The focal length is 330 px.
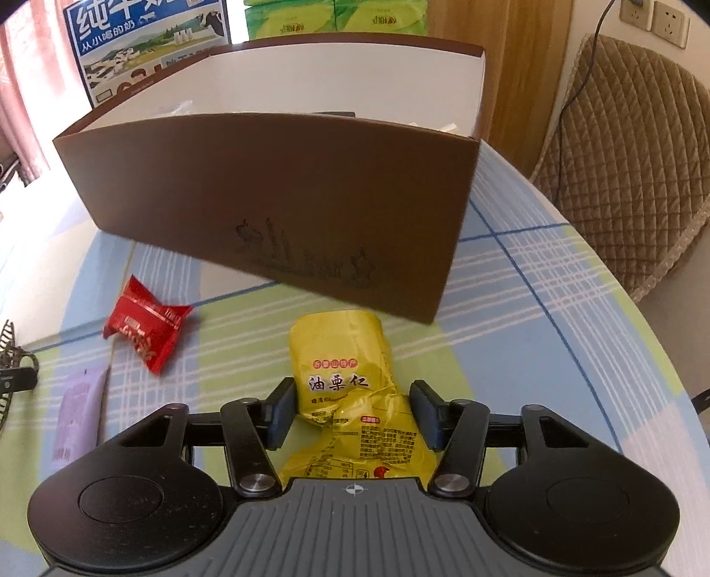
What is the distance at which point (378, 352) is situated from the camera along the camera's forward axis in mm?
127

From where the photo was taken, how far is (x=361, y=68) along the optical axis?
0.289 m

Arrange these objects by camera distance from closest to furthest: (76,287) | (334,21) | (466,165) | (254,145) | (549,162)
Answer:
(466,165) → (254,145) → (76,287) → (334,21) → (549,162)

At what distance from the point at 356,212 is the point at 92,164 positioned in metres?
0.221

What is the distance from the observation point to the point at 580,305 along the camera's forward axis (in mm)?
200

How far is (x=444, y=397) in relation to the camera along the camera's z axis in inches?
6.71

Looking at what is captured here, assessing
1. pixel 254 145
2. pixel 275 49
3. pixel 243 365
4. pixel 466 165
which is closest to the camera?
pixel 466 165

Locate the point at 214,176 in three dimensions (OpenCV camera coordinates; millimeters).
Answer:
(-74, -69, 155)

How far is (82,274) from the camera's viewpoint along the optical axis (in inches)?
9.28

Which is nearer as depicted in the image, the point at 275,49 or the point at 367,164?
the point at 367,164

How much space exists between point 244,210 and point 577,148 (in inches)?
29.06

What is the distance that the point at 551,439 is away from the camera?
0.074 m

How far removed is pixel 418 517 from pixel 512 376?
5.92 inches

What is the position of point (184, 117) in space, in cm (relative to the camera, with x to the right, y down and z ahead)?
(-8.4, -9.2, 12.7)

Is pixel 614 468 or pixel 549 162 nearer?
pixel 614 468

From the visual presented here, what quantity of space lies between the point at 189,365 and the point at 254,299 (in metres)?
0.062

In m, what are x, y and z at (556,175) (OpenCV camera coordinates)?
(0.482, -0.314, 0.643)

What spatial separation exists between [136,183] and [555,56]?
2.895ft

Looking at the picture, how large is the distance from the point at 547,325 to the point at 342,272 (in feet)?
0.453

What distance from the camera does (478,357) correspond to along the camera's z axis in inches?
7.19

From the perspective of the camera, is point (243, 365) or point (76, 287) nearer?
point (243, 365)

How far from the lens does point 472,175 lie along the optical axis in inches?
4.27

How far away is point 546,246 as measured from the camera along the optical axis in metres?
0.234
